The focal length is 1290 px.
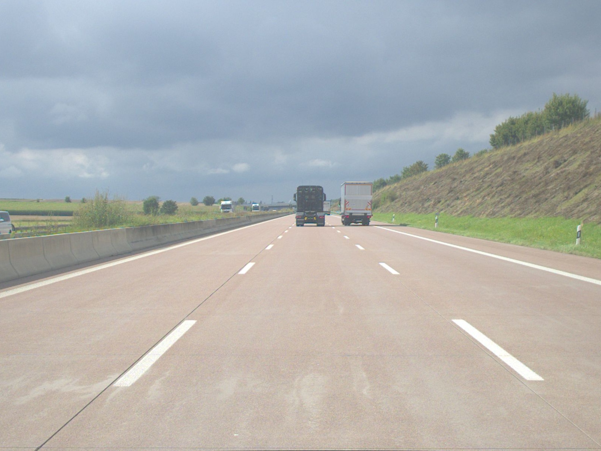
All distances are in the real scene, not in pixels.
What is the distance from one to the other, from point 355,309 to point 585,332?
4.25 m

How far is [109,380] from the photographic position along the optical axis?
11238 millimetres

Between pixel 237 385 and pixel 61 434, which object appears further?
pixel 237 385

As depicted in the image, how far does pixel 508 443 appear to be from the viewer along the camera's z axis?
834cm

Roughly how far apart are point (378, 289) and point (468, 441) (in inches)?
594

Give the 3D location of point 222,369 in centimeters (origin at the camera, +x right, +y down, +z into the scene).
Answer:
(-73, 133, 1201)

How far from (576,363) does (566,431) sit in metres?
3.88

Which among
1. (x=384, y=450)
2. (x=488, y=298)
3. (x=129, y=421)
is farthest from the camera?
(x=488, y=298)

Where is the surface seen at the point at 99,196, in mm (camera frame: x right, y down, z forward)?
(-7324, -1038, 46977)

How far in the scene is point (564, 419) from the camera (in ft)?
30.4

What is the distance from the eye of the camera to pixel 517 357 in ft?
43.0

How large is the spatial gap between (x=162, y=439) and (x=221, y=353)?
16.2 ft

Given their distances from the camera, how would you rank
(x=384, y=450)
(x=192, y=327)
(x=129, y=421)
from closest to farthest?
(x=384, y=450), (x=129, y=421), (x=192, y=327)

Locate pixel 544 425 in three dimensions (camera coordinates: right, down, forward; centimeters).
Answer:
(172, 140, 904)

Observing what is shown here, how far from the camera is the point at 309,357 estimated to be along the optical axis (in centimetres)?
1294

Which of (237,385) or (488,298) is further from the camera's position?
(488,298)

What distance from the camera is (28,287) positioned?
926 inches

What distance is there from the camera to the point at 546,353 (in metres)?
13.5

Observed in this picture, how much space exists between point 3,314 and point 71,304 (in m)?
1.64

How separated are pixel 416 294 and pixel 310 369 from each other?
413 inches

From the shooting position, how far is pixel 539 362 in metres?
12.6

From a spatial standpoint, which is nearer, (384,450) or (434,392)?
(384,450)

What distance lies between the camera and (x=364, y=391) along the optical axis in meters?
10.6
